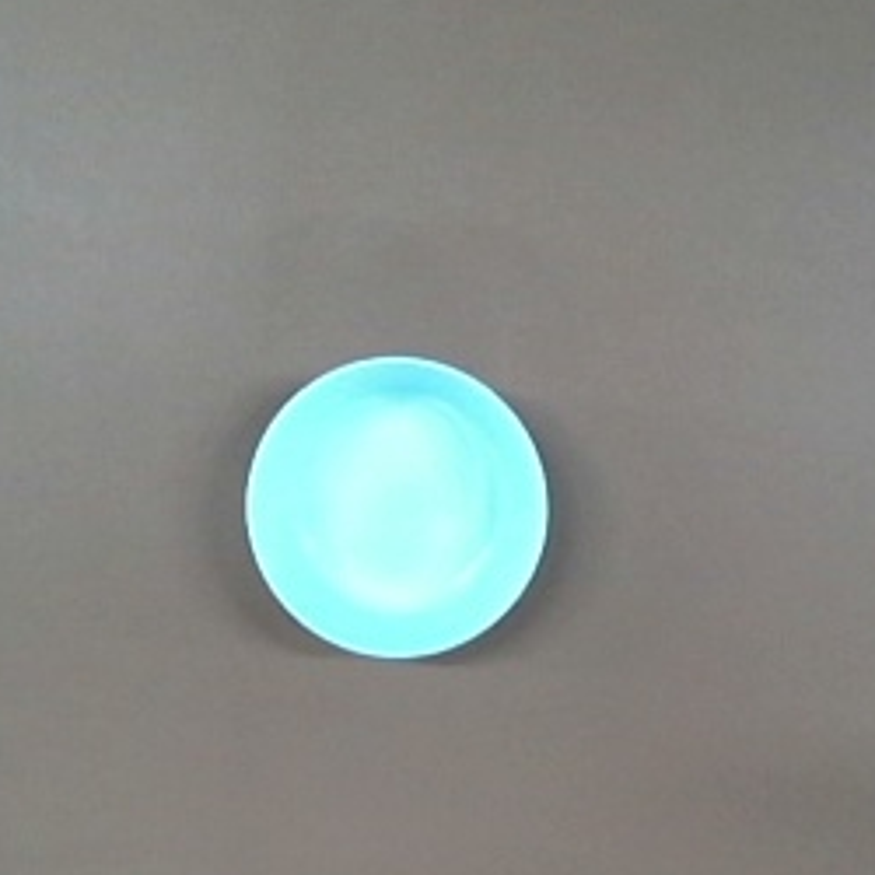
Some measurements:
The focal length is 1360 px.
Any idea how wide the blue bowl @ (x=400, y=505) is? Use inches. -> Somewhere near 4.8 inches.
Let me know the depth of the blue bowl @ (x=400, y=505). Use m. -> Somewhere near 0.568 meters.
